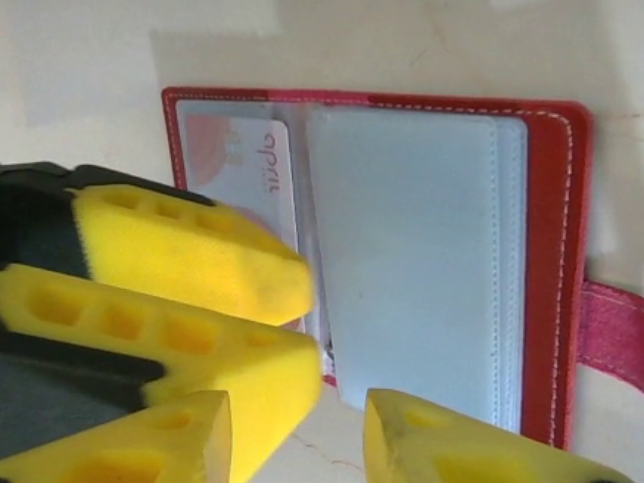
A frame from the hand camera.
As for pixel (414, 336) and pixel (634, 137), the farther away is pixel (414, 336).
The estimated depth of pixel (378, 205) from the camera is 15.4 cm.
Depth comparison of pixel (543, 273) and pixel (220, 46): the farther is pixel (220, 46).
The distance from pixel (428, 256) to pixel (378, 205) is 1.9 cm.
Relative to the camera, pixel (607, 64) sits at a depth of 11.5 cm.
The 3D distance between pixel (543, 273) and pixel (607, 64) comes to 4.6 cm.
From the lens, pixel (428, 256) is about 14.8 cm away.
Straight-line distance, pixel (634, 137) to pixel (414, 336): 7.3 cm.
